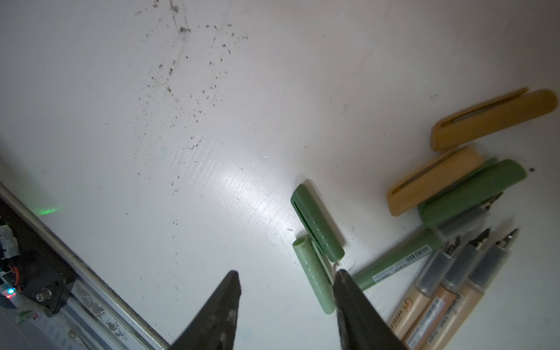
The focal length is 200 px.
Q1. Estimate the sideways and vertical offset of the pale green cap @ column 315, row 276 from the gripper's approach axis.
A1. right by 2.3 cm, down by 4.8 cm

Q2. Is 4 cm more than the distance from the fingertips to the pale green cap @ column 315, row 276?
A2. no

